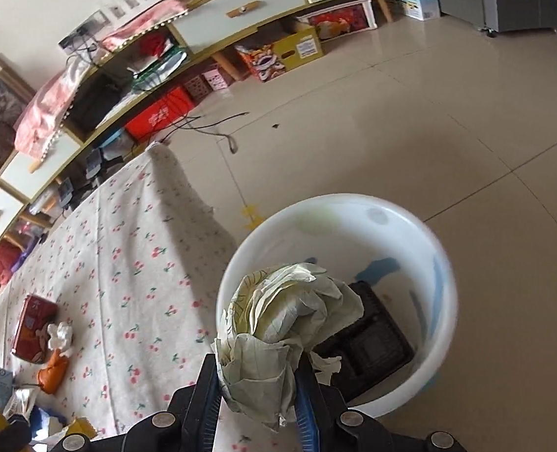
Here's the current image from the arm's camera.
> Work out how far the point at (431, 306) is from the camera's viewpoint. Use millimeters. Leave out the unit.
230
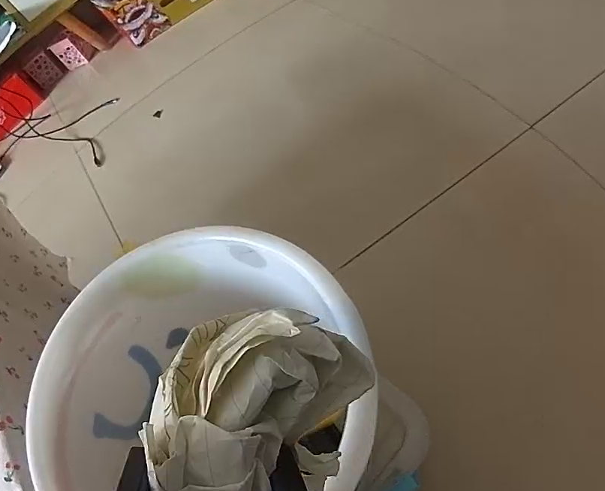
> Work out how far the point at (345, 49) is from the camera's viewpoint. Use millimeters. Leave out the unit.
791
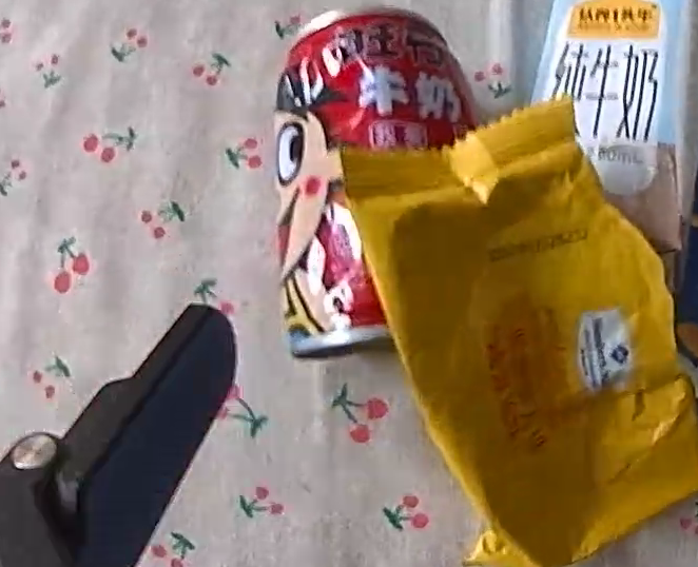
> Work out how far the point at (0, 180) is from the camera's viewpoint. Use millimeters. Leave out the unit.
198
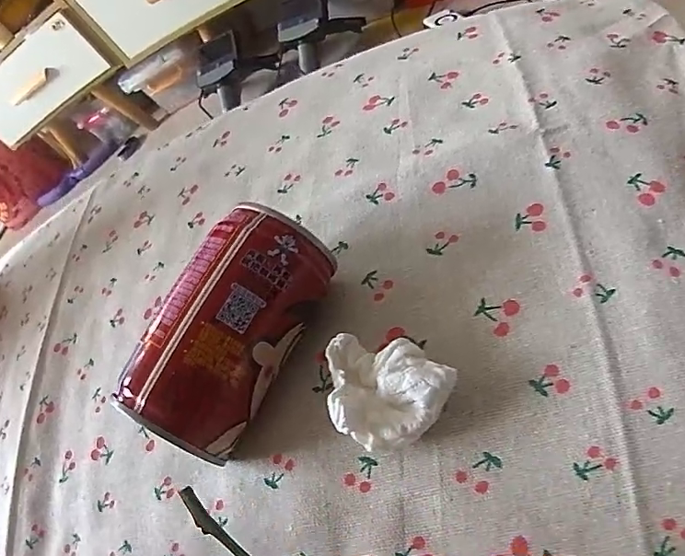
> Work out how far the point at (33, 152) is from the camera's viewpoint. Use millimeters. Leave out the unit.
1352
